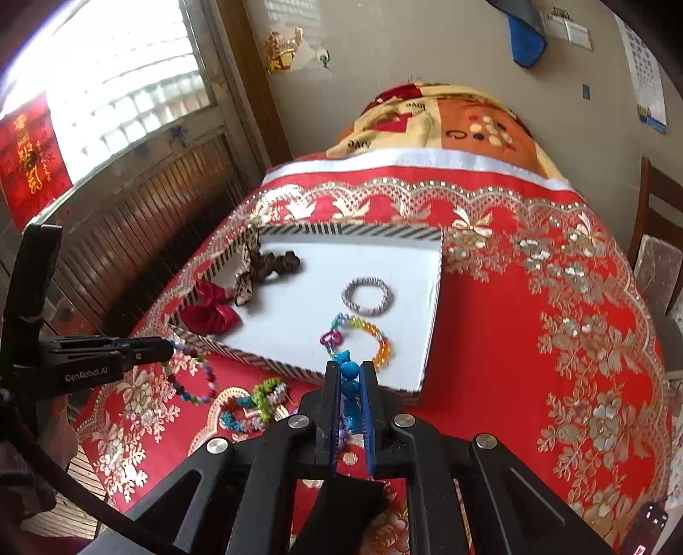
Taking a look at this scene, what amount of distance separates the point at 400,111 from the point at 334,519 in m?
0.806

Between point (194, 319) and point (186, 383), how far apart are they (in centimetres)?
8.4

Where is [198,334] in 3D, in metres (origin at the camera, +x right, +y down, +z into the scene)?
(-0.182, 0.040, 0.294)

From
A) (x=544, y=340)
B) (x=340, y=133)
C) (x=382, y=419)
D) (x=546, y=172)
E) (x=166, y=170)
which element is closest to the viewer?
(x=382, y=419)

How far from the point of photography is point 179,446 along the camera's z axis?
0.222 meters

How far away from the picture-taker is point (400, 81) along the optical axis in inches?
21.72

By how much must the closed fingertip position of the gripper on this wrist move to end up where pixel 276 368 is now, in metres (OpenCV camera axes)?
(-0.067, 0.028, 0.118)

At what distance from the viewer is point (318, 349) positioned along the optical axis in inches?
10.90

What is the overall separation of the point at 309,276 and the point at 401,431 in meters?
0.305

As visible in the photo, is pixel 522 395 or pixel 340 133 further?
pixel 340 133

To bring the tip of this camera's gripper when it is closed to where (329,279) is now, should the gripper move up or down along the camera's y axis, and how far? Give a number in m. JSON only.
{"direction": "up", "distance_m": 0.067}

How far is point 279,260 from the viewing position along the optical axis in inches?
14.47

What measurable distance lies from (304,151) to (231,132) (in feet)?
0.968

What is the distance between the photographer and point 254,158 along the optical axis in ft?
2.502

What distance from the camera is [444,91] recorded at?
1.655ft

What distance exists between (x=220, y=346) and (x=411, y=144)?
0.502m

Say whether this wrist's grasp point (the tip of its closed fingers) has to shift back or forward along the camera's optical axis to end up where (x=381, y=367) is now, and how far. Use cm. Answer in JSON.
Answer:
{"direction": "forward", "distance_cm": 11.7}

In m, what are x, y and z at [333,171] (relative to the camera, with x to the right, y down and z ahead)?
(-0.023, -0.280, 0.513)

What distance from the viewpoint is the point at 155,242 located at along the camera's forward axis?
0.515m

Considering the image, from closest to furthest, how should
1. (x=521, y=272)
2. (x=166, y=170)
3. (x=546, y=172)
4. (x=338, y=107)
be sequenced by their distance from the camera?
1. (x=521, y=272)
2. (x=546, y=172)
3. (x=166, y=170)
4. (x=338, y=107)

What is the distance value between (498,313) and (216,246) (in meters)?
0.519

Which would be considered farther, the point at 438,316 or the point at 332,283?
the point at 332,283

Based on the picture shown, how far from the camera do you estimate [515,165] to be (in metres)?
0.384

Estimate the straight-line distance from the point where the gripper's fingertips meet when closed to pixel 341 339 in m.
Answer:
0.148

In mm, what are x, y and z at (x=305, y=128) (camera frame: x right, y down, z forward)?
(-134, -613, 774)

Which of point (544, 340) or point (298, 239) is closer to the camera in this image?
point (544, 340)

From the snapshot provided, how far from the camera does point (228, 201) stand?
0.721m
